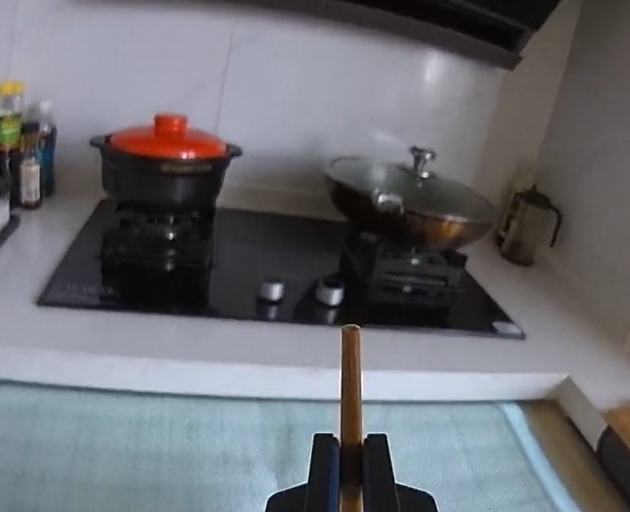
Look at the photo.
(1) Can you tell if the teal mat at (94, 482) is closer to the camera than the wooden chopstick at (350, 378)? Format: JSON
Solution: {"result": false}
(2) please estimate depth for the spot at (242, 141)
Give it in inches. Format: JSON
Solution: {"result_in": 41}
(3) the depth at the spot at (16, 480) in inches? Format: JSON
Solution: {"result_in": 16}
